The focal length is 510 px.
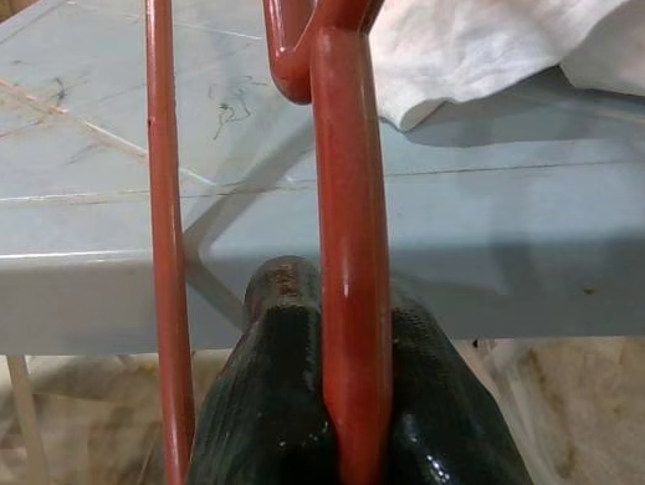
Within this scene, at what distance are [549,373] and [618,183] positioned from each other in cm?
93.3

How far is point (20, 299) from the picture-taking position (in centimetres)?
12.7

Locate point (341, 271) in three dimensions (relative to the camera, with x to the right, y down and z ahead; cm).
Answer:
(0.2, 0.3, 5.9)

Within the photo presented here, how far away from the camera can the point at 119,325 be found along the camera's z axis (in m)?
0.14

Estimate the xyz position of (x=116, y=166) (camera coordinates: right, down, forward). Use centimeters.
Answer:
(-6.3, -2.3, 15.2)

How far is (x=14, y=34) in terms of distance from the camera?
0.33 meters

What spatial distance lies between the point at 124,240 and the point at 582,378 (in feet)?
3.30

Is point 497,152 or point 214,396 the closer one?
point 214,396

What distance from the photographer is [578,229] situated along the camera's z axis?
0.386ft

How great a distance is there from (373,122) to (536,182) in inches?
3.33

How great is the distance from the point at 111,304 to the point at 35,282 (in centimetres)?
1.9

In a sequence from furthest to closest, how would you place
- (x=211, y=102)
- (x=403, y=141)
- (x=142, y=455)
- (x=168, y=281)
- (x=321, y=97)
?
(x=142, y=455) → (x=211, y=102) → (x=403, y=141) → (x=168, y=281) → (x=321, y=97)

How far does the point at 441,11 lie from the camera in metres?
0.15

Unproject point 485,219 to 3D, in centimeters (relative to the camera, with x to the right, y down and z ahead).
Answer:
(3.9, -0.5, 12.2)

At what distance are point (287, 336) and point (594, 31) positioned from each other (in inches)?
5.66

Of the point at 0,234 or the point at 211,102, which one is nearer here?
the point at 0,234

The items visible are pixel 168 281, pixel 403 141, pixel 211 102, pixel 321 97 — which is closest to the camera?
pixel 321 97

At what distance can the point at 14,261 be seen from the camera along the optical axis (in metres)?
0.12

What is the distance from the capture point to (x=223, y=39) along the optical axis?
0.878 feet

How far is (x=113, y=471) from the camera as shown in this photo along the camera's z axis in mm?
854

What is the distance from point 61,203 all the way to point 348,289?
0.361 ft

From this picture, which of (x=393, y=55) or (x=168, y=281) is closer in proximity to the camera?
(x=168, y=281)

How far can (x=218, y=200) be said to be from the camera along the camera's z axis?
140 mm
